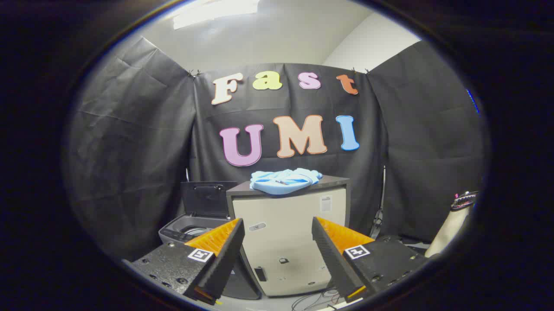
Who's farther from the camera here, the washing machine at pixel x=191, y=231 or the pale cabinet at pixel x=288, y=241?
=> the washing machine
